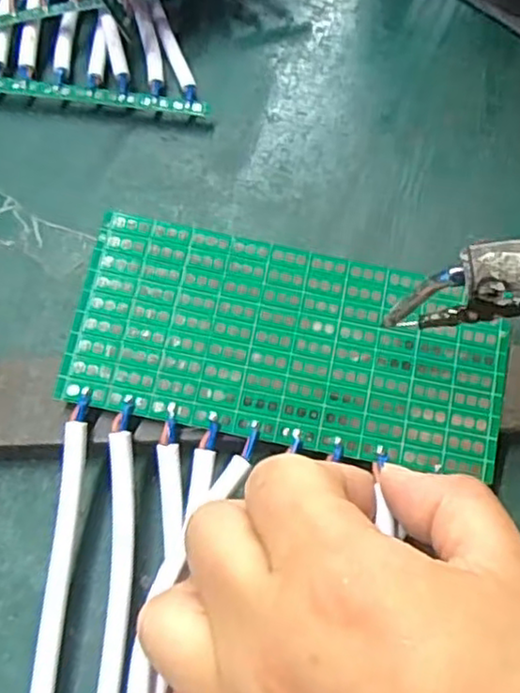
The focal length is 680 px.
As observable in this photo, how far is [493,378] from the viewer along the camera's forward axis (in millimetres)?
209

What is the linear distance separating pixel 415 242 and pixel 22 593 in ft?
0.575

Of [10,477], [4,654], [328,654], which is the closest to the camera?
[328,654]

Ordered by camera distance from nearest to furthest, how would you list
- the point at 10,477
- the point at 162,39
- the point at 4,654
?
1. the point at 4,654
2. the point at 10,477
3. the point at 162,39

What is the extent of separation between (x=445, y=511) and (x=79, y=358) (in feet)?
0.374

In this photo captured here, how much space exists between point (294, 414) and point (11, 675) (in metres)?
0.107

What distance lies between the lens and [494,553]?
156 millimetres

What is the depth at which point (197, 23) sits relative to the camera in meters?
0.297

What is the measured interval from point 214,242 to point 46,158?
9.4 cm

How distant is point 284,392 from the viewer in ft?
0.682

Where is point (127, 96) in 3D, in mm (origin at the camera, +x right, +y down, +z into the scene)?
(-52, -98, 269)

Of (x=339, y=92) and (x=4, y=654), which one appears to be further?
(x=339, y=92)

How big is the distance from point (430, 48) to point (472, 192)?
0.078 meters

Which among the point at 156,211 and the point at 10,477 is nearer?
the point at 10,477

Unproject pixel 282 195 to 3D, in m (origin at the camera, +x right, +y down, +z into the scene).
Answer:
(0.009, -0.058, 0.260)

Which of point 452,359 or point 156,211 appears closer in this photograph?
point 452,359

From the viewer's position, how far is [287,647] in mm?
142

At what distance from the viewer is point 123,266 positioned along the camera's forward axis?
0.215 meters

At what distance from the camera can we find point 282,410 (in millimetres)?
206

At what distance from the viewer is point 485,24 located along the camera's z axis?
0.976 ft

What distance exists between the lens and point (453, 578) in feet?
0.467

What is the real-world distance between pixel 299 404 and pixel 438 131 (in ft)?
0.442

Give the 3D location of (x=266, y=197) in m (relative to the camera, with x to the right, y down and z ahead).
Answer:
(0.002, -0.057, 0.260)
